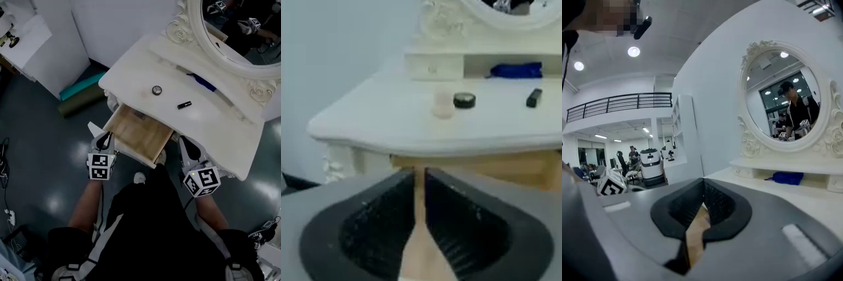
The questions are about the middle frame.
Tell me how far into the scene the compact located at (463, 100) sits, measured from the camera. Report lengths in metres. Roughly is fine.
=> 0.39 metres.
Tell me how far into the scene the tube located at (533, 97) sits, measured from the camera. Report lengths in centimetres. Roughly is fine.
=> 38 centimetres.
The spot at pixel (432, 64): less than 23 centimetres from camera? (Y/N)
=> N.
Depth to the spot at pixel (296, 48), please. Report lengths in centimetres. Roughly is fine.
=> 71 centimetres.
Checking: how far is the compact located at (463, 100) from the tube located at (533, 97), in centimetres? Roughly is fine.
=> 15 centimetres.
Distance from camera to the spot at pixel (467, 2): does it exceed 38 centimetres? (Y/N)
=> Y.
